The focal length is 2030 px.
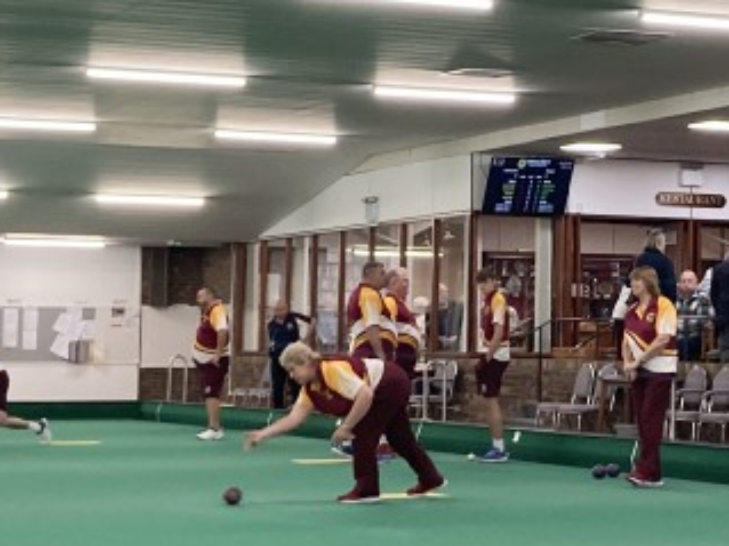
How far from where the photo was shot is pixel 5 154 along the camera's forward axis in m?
21.6

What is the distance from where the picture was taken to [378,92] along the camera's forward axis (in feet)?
56.6

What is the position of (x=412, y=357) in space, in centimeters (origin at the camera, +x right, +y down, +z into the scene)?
(41, 71, 1705)

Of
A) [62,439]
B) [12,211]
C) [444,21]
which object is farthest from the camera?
[12,211]

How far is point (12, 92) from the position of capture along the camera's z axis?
17432 millimetres

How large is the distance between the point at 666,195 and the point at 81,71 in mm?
7613

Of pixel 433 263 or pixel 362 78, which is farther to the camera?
pixel 433 263

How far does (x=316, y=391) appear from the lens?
1161cm

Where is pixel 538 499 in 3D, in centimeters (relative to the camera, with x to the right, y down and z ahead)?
(105, 136, 1217)

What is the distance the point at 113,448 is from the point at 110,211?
8.26 metres

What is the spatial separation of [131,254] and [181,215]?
3.02 meters

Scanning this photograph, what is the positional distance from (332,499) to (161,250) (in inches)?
704

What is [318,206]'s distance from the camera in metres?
25.4

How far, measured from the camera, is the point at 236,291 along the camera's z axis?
2854cm

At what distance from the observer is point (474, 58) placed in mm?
15053

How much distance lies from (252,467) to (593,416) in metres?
4.94

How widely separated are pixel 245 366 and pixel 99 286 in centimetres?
291

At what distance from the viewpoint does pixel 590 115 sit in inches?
736

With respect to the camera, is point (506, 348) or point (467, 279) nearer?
point (506, 348)

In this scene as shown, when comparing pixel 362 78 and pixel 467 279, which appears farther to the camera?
pixel 467 279

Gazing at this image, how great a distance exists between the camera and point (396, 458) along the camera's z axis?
16760mm

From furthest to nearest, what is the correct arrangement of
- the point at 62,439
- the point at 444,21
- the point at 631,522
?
the point at 62,439 > the point at 444,21 > the point at 631,522

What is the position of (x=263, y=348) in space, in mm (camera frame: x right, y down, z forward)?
(-1339, 1020, 27569)
